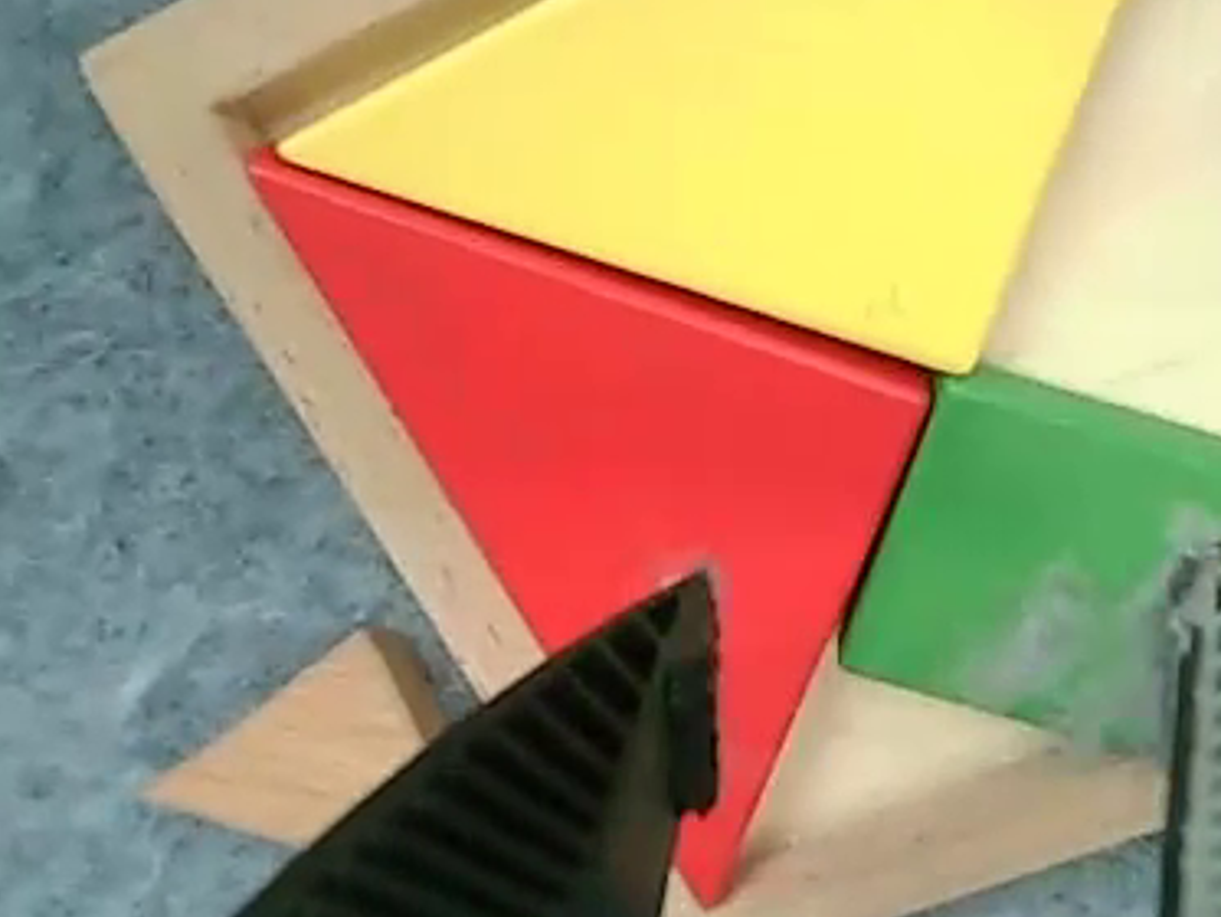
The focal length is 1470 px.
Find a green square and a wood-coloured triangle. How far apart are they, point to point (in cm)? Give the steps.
Green square: at (1065, 568), depth ≈ 15.0 cm
Wood-coloured triangle: at (312, 735), depth ≈ 16.2 cm
Offset in the image plane ≈ 8.2 cm
Depth offset = 16.2 − 15.0 = 1.2 cm
Straight-line distance = √(offset in the image plane² + depth offset²) = √(8.2² + 1.2²) = 8.3 cm
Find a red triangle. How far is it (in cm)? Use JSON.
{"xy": [626, 440], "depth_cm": 14.7}
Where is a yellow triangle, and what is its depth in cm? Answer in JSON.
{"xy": [820, 47], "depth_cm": 13.2}
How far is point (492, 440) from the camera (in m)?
0.148
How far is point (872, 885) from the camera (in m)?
0.169
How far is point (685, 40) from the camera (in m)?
0.133
